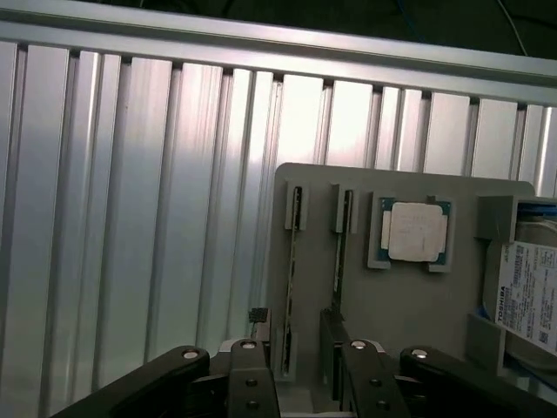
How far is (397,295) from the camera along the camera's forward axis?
0.265 metres

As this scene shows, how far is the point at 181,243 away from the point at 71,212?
0.089m

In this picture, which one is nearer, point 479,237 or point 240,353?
point 240,353

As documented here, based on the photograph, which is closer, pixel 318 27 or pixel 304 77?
pixel 304 77

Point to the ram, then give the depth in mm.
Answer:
[293, 261], 258 mm

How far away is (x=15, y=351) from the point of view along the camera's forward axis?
0.871 ft

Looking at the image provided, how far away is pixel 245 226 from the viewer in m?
0.271

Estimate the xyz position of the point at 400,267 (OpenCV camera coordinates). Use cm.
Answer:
(9.5, 4.2, 26.4)

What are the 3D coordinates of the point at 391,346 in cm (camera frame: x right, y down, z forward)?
(8.9, 10.4, 26.6)

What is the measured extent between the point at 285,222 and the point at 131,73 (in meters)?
0.168

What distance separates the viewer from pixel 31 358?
266 millimetres

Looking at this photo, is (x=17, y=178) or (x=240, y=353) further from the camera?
(x=17, y=178)

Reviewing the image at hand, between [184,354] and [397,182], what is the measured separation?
0.705ft

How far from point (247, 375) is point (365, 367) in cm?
3.2

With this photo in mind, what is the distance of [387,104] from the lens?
0.272 metres

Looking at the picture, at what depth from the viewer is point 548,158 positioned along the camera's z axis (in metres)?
0.276

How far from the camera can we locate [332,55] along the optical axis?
0.270 meters

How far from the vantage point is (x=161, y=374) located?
8.7cm
